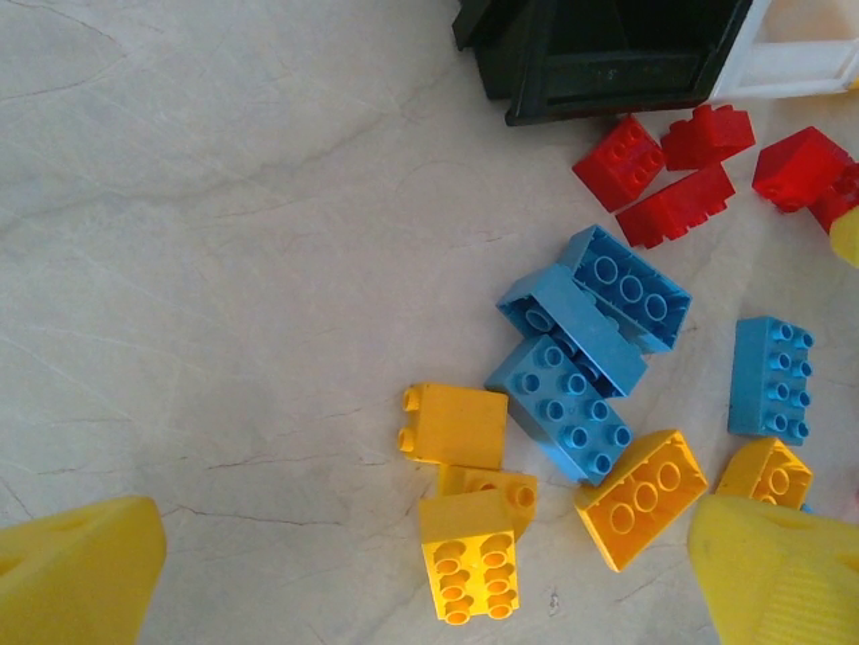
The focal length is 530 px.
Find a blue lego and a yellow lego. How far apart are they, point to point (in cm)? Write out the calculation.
Blue lego: pixel (648, 305), depth: about 25.8 cm
Yellow lego: pixel (654, 483), depth: about 23.8 cm
Difference across the image: about 8.1 cm
Depth difference = 25.8 - 23.8 = 2.0 cm
Straight-line distance = sqrt(difference across the image^2 + depth difference^2) = sqrt(8.1^2 + 2.0^2) = 8.3 cm
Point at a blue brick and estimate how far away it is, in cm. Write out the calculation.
Pixel: (561, 413)
Opposite edges: (512, 354), (610, 468)
Size in pixels = sqrt((610 - 512)^2 + (468 - 354)^2) = 150 px
Real size: about 6.5 cm
Depth = focal length * real size / size in pixels = 530 * 6.5 / 150 = 23.0 cm
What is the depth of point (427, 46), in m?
0.255
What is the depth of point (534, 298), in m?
0.219
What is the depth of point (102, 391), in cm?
18.8
